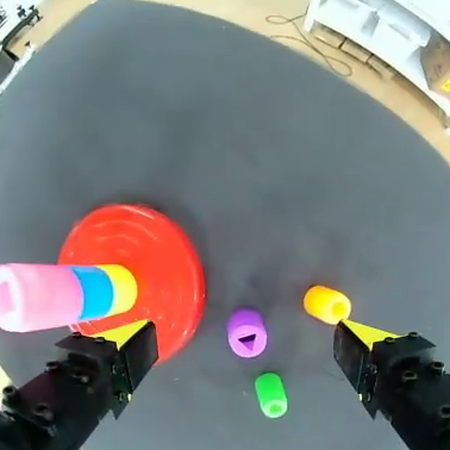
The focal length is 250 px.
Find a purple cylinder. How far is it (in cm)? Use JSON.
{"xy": [248, 331], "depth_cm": 19.3}
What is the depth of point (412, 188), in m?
0.274
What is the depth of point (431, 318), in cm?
25.9
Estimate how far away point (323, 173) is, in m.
0.266
